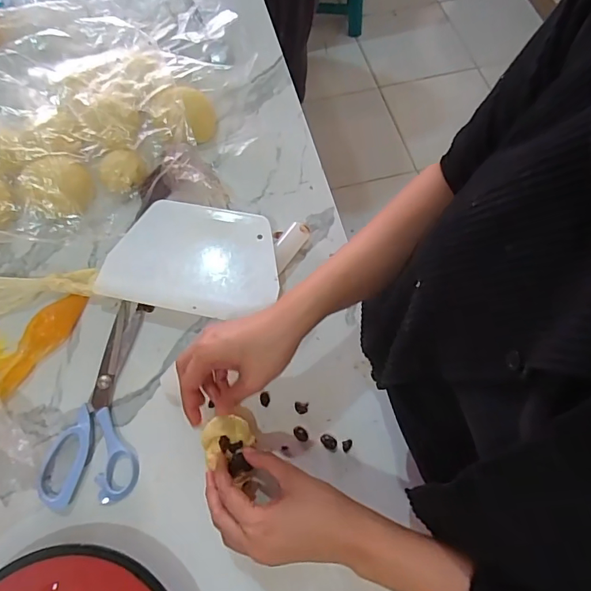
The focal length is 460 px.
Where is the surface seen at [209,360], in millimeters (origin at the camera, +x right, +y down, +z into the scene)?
(-70, 50, 371)

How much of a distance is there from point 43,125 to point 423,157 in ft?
4.647

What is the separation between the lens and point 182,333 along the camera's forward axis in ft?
1.596

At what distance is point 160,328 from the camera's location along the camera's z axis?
1.603 ft

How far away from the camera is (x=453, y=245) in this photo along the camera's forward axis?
0.265m

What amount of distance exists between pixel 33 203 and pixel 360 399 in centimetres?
41.2

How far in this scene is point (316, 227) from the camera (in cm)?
53.9

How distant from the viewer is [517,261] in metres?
0.232

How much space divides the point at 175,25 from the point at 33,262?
411 mm

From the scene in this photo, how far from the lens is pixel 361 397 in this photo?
464mm

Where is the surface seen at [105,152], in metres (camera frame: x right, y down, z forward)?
(-0.223, -0.169, 0.514)

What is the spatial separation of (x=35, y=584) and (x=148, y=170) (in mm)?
411

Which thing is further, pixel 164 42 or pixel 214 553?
pixel 164 42

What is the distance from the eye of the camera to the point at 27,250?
20.17 inches

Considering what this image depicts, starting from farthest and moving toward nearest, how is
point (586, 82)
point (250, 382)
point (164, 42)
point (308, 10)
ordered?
point (308, 10)
point (164, 42)
point (250, 382)
point (586, 82)

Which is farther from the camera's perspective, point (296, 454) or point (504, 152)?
point (296, 454)

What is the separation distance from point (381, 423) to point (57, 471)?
0.305m

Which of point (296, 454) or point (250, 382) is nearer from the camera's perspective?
point (250, 382)

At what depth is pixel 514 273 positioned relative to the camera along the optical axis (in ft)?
0.769

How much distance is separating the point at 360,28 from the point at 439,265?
6.480 feet

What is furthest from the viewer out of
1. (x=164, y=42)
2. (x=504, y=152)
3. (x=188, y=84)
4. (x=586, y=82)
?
(x=164, y=42)

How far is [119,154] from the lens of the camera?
518 mm

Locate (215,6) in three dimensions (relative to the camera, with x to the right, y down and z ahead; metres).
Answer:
(-0.120, -0.439, 0.650)
